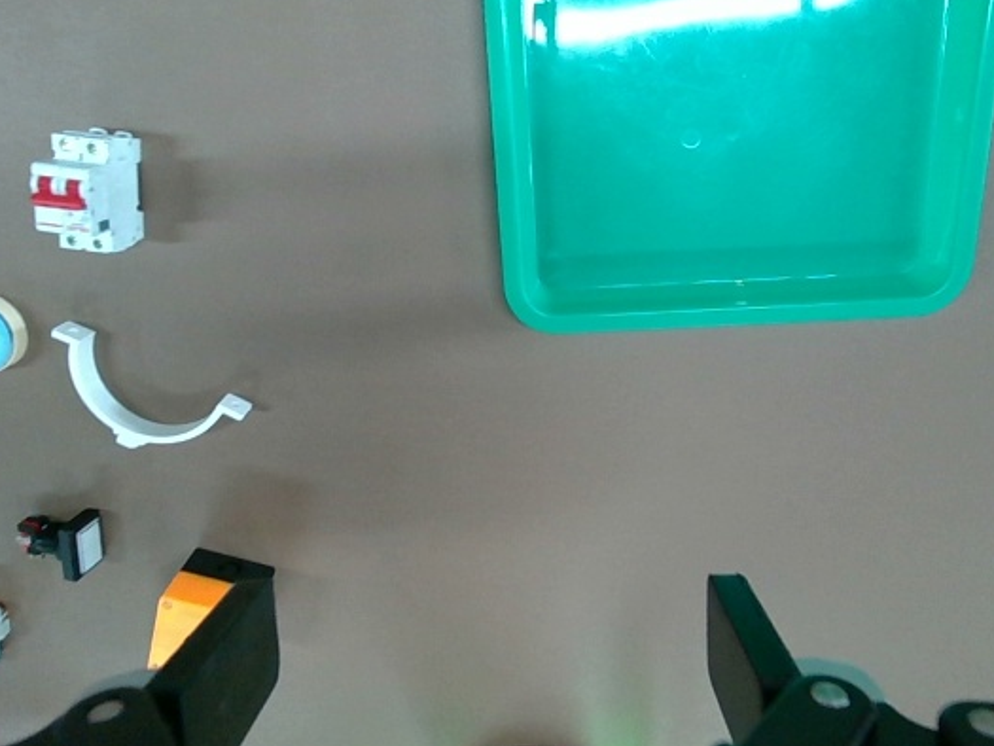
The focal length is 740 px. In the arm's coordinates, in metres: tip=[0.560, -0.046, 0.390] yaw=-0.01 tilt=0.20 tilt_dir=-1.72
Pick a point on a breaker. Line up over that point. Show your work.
Breaker: at (84, 192)
Going straight down, the gripper lands at: (534, 243)
Error right in the image ≈ -0.288 m
Error up in the image ≈ 0.047 m
Image right, in the arm's axes = (cos(yaw), sin(yaw)) = (cos(-0.01), sin(-0.01)) = (1.000, -0.010)
Image up, in the arm's axes = (-sin(yaw), cos(yaw)) = (0.010, 1.000)
Move = error right · image right + error up · image up = -0.288 · (1.000, -0.010) + 0.047 · (0.010, 1.000) = (-0.288, 0.050) m
Goal = tip + move = (0.560, -0.046) + (-0.288, 0.050) = (0.272, 0.004) m
Length of the move = √((-0.288)² + 0.050²) = 0.292 m
Lined up before moving (within 0.02 m)? 0.292 ≥ 0.02, so no
